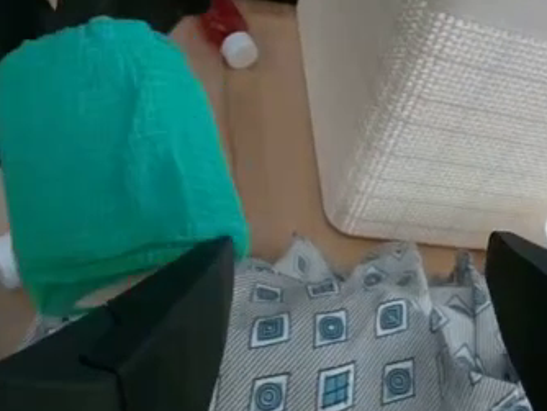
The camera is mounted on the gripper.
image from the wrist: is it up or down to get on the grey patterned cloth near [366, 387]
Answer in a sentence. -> It's down.
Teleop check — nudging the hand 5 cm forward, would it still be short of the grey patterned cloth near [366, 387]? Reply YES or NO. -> YES
